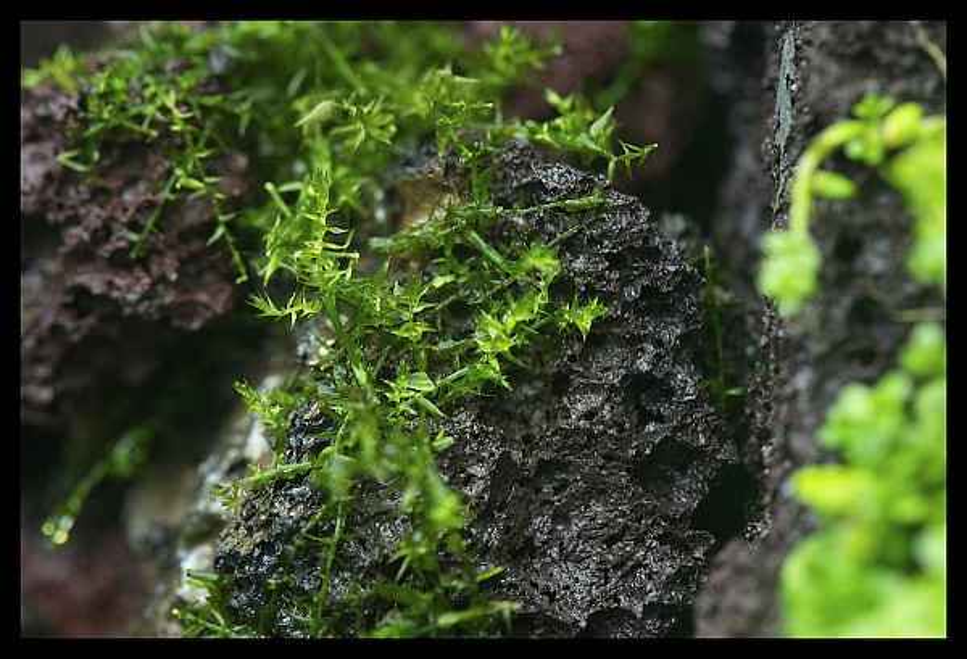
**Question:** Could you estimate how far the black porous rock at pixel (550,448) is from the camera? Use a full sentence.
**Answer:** The distance between the lens and the black porous rock at pixel (550,448) is 0.165 m.

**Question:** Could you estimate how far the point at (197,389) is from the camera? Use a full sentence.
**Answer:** The distance between the lens and the point at (197,389) is 0.214 m.

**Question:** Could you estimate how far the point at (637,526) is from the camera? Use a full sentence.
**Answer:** The distance between the lens and the point at (637,526) is 0.163 m.

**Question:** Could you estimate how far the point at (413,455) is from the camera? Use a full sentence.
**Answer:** The distance between the lens and the point at (413,455) is 0.155 m.

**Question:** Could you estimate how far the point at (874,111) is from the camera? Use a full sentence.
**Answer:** The distance between the lens and the point at (874,111) is 0.140 m.

